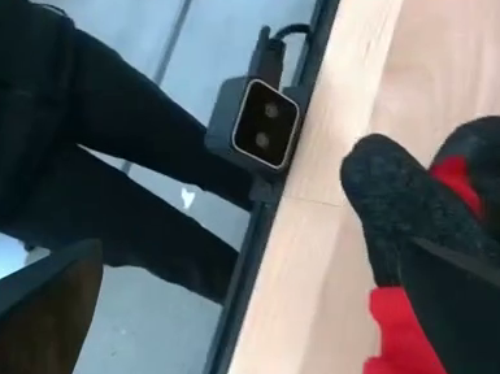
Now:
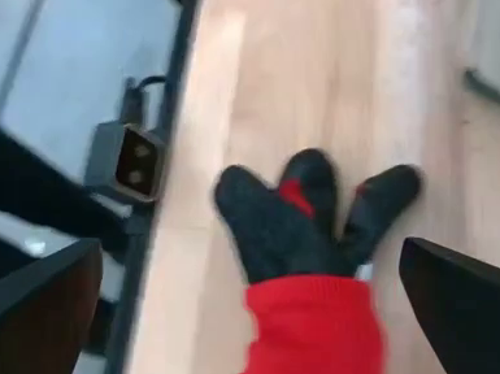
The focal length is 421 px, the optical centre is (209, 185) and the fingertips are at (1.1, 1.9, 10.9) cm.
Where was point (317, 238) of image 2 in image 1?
[481, 241]
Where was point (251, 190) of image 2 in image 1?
[391, 168]
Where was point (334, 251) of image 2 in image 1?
out of view
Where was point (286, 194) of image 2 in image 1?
[442, 177]
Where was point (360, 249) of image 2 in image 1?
out of view
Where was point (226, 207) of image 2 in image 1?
[355, 186]
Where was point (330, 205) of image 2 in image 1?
out of view
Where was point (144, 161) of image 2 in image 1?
[273, 123]
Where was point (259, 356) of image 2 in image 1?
out of view
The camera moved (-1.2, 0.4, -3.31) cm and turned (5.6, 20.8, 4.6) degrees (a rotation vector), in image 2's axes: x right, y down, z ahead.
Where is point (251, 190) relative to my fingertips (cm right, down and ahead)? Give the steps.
Match in image 1: (391, 168)
Lens distortion: small
Corrected for the turn = (391, 168) rotated by (-5.6, -20.8, -4.6) degrees = (228, 202)
Disparity in x = 228 − 251 = -23 px
Pixels from centre = 228 − 209 = 19 px
Depth = (focal length × move right − pixels from centre × move ahead) / disparity = (421 × (-1.2) − 19 × (-3.31)) / (-23) = (-505.2 − (-62.89)) / (-23) = -442.31 / (-23) = 19.2 cm
Right of the camera = (x − centre x) × depth / focal length = (251 − 209) × 19.2 / 421 = 1.9 cm
Down from the camera = (y − centre y) × depth / focal length = (190 − 185) × 19.2 / 421 = 0.2 cm
Offset = (right, down, depth) − fingertips = (1.9, 0.2, 19.2) − (1.1, 1.9, 10.9) = (0.8, -1.7, 8.3) cm
Between the fingers? no
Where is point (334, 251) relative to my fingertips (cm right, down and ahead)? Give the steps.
Match in image 1: out of view, so can't triangulate
Estimated depth ≈ 18.3 cm
Right of the camera = (x − centre x) × depth / focal length = (334 − 209) × 18.3 / 421 = 5.4 cm
Down from the camera = (y − centre y) × depth / focal length = (251 − 185) × 18.3 / 421 = 2.9 cm
Offset = (right, down, depth) − fingertips = (5.4, 2.9, 18.3) − (1.1, 1.9, 10.9) = (4.3, 1.0, 7.4) cm
Between the fingers? no
